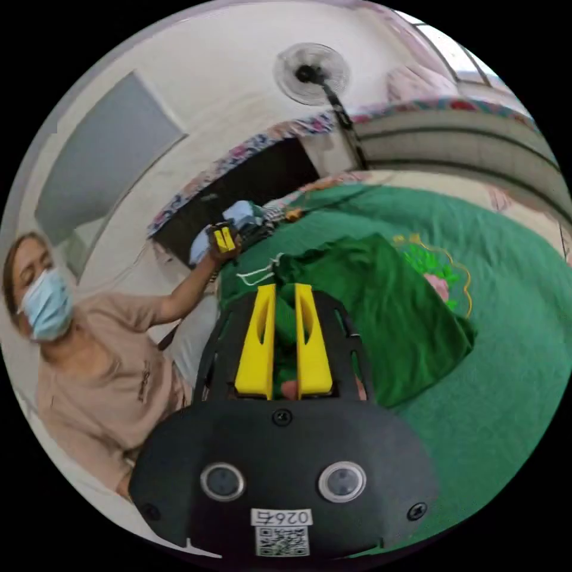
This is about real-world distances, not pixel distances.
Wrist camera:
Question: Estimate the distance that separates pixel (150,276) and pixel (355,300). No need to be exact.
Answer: ~185 cm

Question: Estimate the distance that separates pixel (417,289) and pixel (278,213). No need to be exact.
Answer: ~76 cm

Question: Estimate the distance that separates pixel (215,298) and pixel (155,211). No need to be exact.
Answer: ~119 cm

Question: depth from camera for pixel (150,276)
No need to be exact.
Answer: 135 cm or so.

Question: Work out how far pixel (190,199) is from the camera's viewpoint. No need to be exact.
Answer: The camera is 104 cm from pixel (190,199).

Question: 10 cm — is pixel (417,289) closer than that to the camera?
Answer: no

